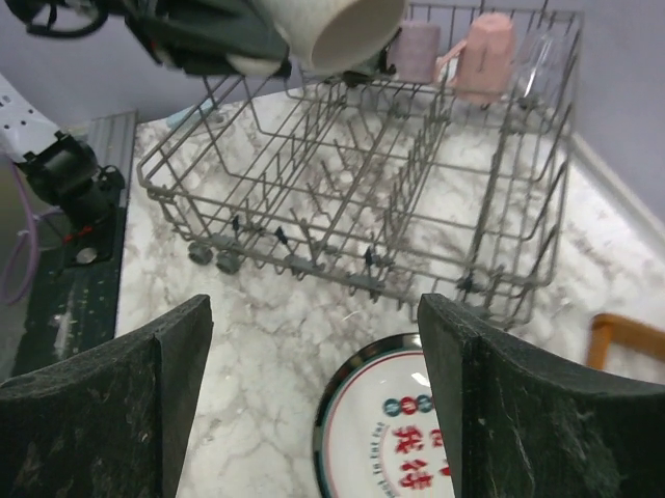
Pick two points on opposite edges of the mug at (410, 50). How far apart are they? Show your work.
Physical size ≈ 7.7 cm
Edges: (389, 47), (437, 55)
Size in the image = √((437 − 389)² + (55 − 47)²) = 49 px
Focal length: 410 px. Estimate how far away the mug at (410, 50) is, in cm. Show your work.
Distance = focal length × physical size ÷ size in the image = 410 × 7.7 ÷ 49 = 64.4 cm
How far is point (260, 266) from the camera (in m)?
0.569
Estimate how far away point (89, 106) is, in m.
0.808
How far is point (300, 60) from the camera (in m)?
0.261
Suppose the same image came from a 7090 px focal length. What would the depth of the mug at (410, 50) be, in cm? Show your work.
Distance = focal length × physical size ÷ size in the image = 7090 × 7.7 ÷ 49 = 1114.1 cm
